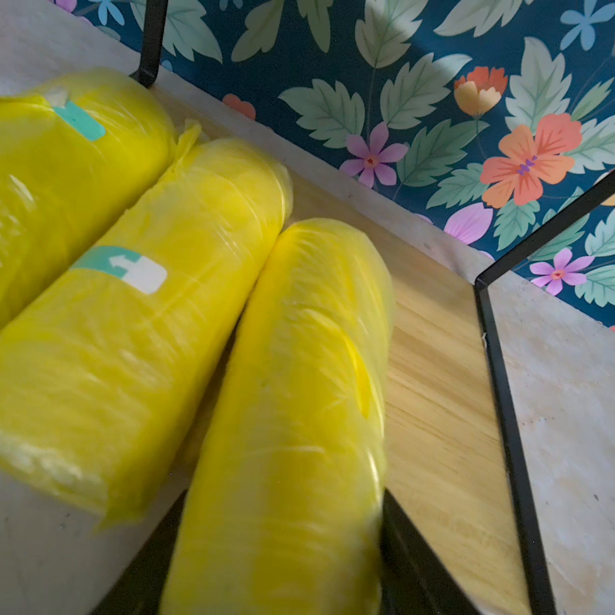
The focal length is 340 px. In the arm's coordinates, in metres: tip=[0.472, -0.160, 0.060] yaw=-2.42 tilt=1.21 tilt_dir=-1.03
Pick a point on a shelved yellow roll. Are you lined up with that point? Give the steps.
Shelved yellow roll: at (321, 351)
Going straight down, the gripper lands at: (290, 503)
Gap right in the image ≈ -0.003 m
Gap up in the image ≈ 0.030 m
Image right, in the arm's axes = (cos(yaw), sin(yaw)) = (cos(-2.42), sin(-2.42)) = (-0.751, -0.661)
Image up, in the arm's axes = (-sin(yaw), cos(yaw)) = (0.661, -0.751)
Move = gap right · image right + gap up · image up = -0.003 · (-0.751, -0.661) + 0.030 · (0.661, -0.751) = (0.022, -0.021) m
Target = tip + move = (0.472, -0.160) + (0.022, -0.021) = (0.494, -0.181) m
Length of the move = √(0.022² + (-0.021)²) = 0.030 m
Lined up (within 0.02 m)? 0.030 ≥ 0.02, so no
